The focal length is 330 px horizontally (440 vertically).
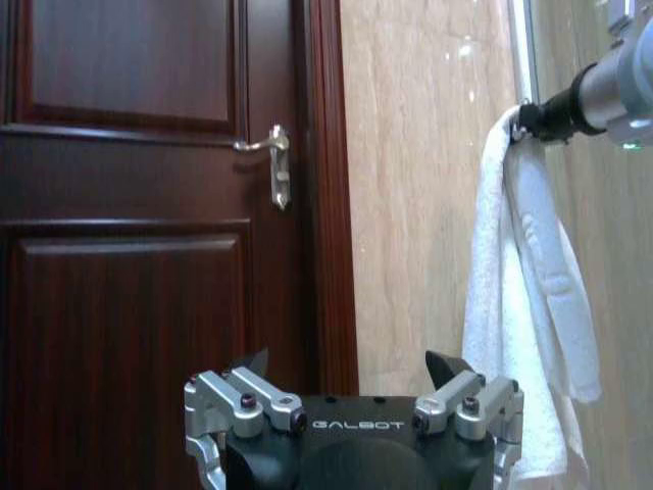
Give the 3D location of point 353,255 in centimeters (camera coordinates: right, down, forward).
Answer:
(4.1, 1.7, 70.9)

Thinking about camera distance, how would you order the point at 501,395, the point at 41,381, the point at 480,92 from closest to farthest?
the point at 501,395
the point at 41,381
the point at 480,92

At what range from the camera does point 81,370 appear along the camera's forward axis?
24.53 inches

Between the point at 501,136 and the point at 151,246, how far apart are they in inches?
26.73

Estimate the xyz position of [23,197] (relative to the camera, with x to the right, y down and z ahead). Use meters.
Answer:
(-0.583, -0.065, 0.617)

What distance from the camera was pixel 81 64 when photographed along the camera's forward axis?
26.32 inches

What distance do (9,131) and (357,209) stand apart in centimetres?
67.6

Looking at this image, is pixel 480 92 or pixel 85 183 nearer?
pixel 85 183

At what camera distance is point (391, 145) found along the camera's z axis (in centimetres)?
76.2

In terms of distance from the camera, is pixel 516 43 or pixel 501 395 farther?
pixel 516 43

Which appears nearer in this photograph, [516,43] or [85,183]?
[85,183]

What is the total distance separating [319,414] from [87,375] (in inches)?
27.22

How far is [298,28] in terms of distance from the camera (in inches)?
30.83

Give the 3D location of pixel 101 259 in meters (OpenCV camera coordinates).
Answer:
(-0.459, 0.023, 0.649)

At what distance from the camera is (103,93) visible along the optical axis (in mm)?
677

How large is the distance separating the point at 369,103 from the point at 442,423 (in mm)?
697

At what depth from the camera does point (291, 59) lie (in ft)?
2.641

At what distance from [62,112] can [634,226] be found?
1479 millimetres

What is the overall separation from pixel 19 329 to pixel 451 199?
2.950 feet

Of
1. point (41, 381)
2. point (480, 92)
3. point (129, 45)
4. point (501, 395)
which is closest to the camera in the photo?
point (501, 395)

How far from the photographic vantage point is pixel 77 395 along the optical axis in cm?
61.7

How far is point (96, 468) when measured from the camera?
0.618 metres

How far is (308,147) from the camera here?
73.2cm
